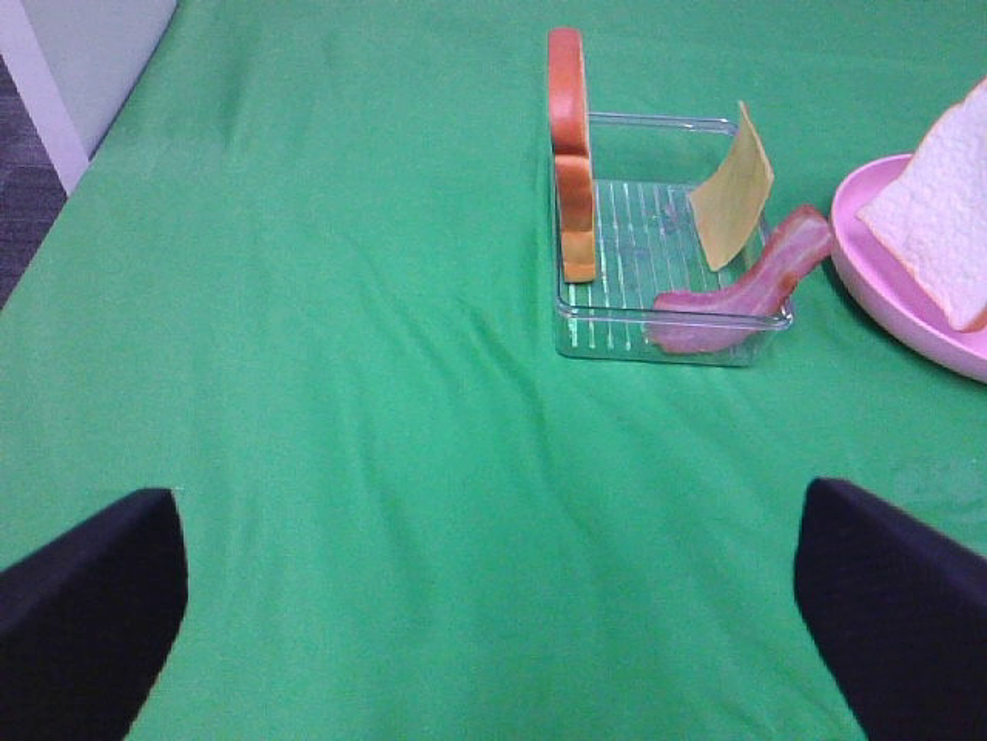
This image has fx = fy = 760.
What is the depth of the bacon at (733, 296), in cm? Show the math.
Real size ~ 11.2 cm
Edge pixels: (657, 345), (832, 234)
Size in the image = sqrt((832 - 657)**2 + (345 - 234)**2) = 207 px
Distance from the camera = focal length * real size / size in the image = 760 * 11.2 / 207 = 41.1 cm
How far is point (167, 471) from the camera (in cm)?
40.0
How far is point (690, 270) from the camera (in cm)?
51.7
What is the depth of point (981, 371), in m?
0.445
